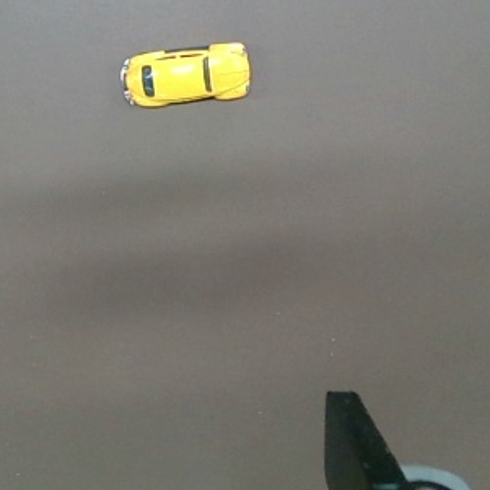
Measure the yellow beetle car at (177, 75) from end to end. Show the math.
Actual size ≈ 10.8 cm
Edge pixels: (123, 81), (249, 69)
Size in pixels = √((249 − 123)² + (81 − 69)²) = 127 px
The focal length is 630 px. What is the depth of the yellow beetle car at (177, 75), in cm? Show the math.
Distance from the camera = focal length × actual size / size in pixels = 630 × 10.8 / 127 = 53.6 cm
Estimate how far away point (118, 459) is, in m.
0.629
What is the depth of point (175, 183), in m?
0.574
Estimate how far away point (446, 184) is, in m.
0.579
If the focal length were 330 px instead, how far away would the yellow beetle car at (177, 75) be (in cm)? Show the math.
Distance from the camera = focal length × actual size / size in pixels = 330 × 10.8 / 127 = 28.1 cm
